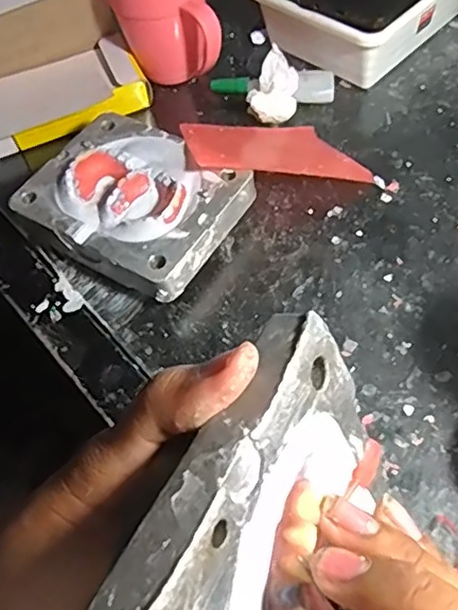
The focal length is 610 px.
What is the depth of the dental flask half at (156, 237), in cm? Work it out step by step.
Edges: (47, 161), (218, 246)
Real size ≈ 13.5 cm
Size in pixels = sqrt((218 - 47)^2 + (246 - 161)^2) = 191 px
Depth = focal length * real size / size in pixels = 610 * 13.5 / 191 = 43.1 cm
